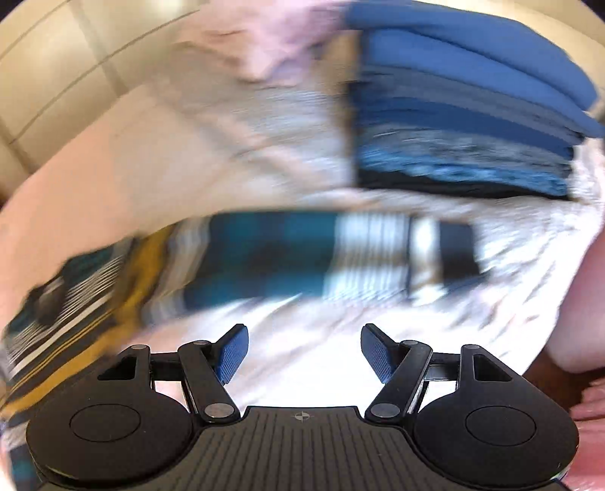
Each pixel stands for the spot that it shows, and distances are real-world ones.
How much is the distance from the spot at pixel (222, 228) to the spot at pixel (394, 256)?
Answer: about 22.6 cm
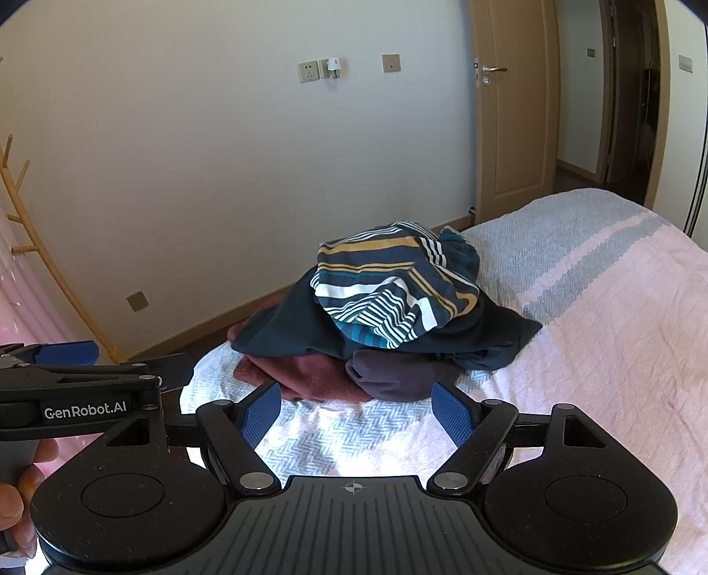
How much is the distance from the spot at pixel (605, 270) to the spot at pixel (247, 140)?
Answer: about 134.7 cm
